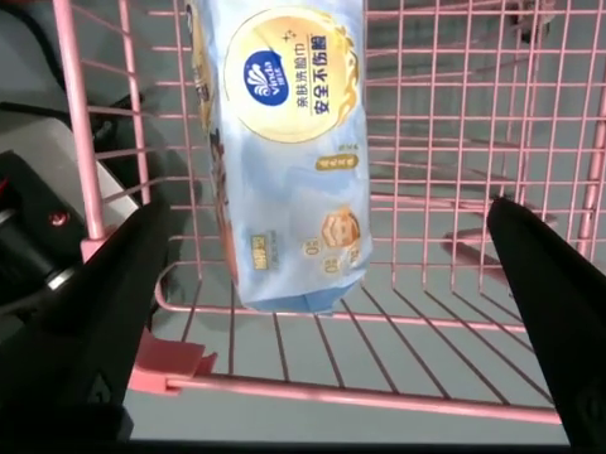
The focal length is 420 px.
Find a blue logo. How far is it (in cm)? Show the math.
Location: (264, 73)
Edge pixels: (258, 52), (272, 105)
Apparent size = sqrt((272 - 258)**2 + (105 - 52)**2) = 55 px
Physical size ~ 2.4 cm
Depth = focal length * physical size / apparent size = 420 * 2.4 / 55 = 18.3 cm
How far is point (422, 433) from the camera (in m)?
1.066
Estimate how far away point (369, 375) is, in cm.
103.9
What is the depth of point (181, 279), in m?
0.968
